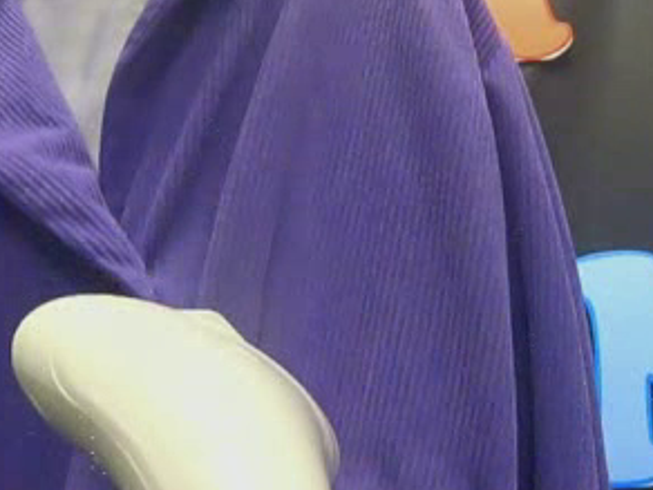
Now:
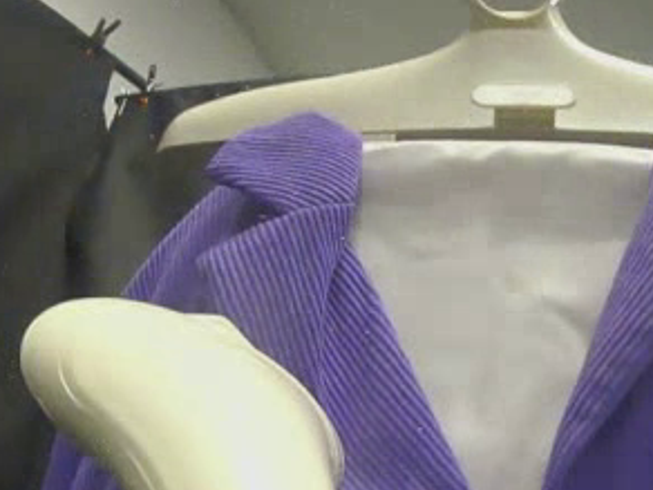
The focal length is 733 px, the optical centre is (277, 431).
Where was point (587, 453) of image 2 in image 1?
[142, 76]
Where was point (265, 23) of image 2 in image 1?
out of view
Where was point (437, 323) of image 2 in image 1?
[60, 33]
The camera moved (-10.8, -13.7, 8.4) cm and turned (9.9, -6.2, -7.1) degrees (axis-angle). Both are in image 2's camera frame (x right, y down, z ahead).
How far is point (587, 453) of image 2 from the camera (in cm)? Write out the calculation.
Same point in image 1: (142, 76)
Lens distortion: too large to triangulate
Depth by eye: about 22.4 cm
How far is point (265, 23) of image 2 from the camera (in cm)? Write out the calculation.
Same point in image 1: out of view, so can't triangulate
Depth by eye: about 248.4 cm
